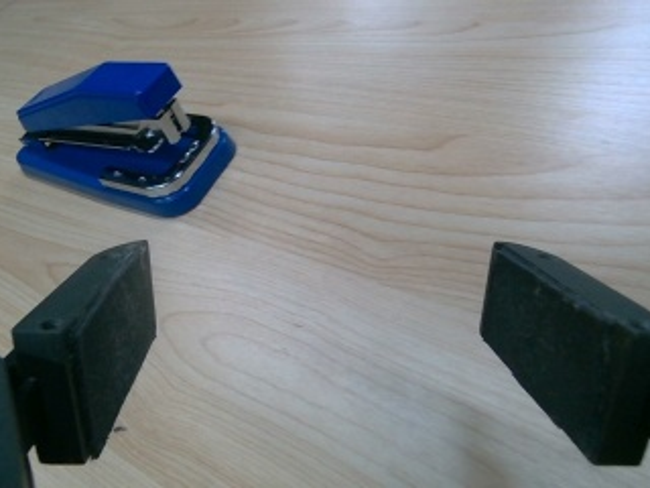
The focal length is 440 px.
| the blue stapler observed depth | 21.5 cm |
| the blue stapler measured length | 10.7 cm |
